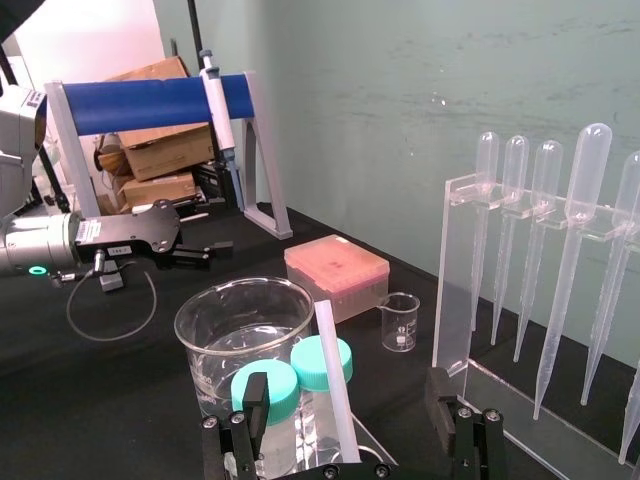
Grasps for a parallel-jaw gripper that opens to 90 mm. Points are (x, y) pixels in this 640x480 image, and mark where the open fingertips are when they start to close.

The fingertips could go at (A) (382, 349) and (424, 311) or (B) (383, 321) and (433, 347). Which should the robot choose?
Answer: A

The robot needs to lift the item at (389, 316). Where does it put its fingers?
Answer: [[369, 325], [428, 328]]

